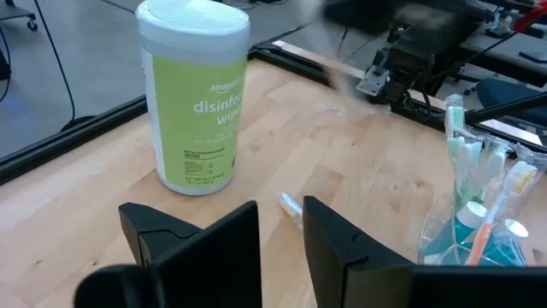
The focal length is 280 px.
(1) From where this photo was taken, how far away is the spot at (x=356, y=132)? Tell me briefly.
Solution: Roughly 56.4 centimeters.
(2) From where this photo was taken, how far away is the spot at (x=508, y=97)? Tell me briefly.
Solution: Roughly 177.6 centimeters.
(3) From where this photo was taken, how far away is the spot at (x=67, y=14)? Tell me briefly.
Solution: Roughly 308.3 centimeters.
(4) From where this photo was taken, how far away is the spot at (x=191, y=181)? Tell me briefly.
Solution: Roughly 35.0 centimeters.
(5) From where this photo was taken, how far away is the spot at (x=97, y=196)? Tell me briefly.
Solution: Roughly 34.5 centimeters.
(6) From where this photo was taken, how far away is the spot at (x=90, y=110)? Tell me briefly.
Solution: Roughly 190.0 centimeters.
(7) i need the depth for the spot at (x=61, y=273)
Tell me briefly.
Solution: I'd say 27.3 centimeters.
(8) How long would a straight line from the spot at (x=356, y=132) to the spot at (x=97, y=196) be? Tell me briefly.
Solution: I'd say 45.8 centimeters.
